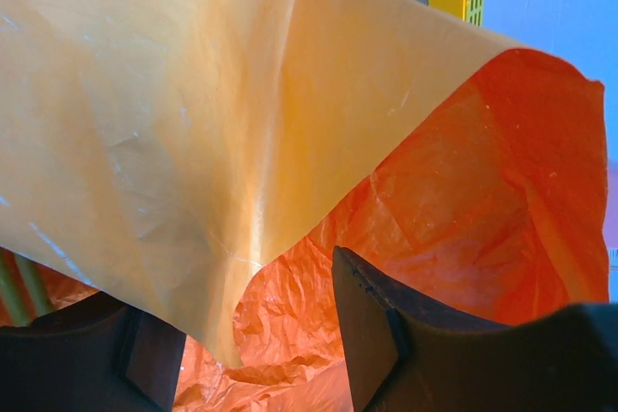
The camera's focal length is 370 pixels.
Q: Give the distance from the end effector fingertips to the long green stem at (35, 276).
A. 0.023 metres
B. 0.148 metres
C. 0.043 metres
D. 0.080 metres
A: D
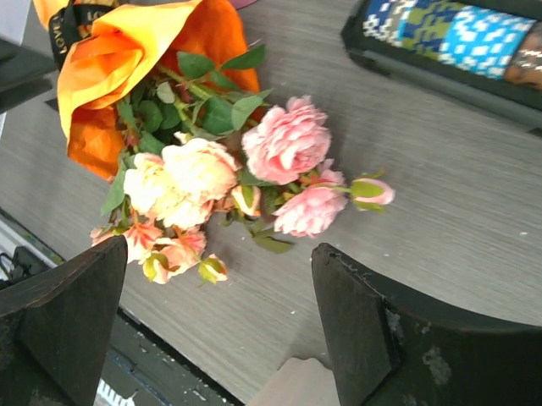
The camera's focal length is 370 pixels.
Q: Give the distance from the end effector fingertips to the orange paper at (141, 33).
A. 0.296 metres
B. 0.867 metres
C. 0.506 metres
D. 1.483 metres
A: A
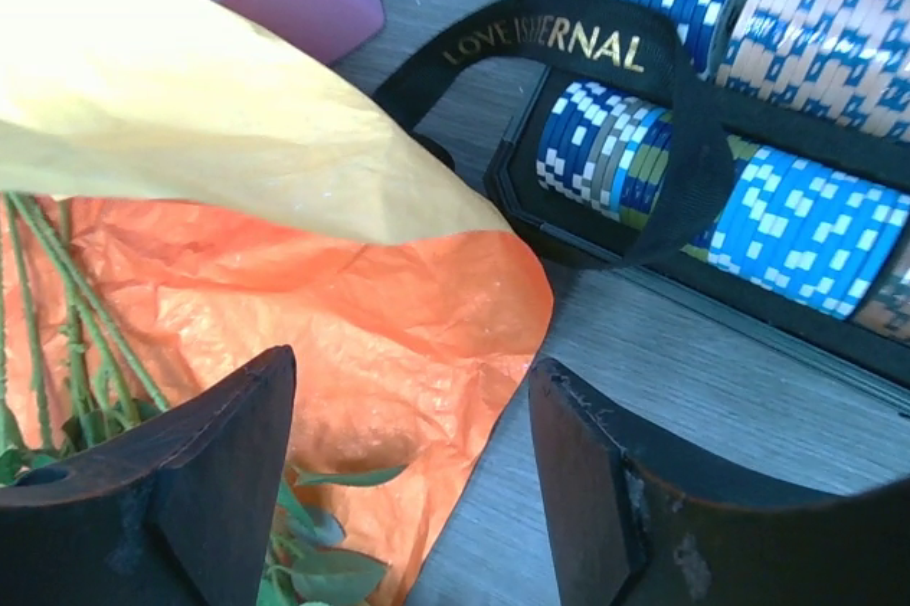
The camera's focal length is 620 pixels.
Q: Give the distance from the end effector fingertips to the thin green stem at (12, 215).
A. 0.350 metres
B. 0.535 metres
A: A
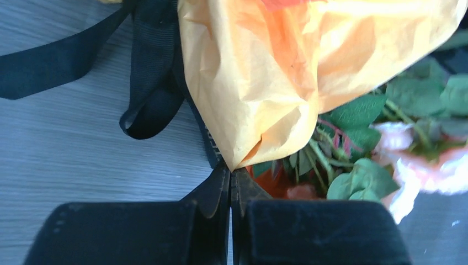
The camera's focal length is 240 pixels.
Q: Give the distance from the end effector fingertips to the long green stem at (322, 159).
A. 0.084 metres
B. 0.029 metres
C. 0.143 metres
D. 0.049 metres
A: A
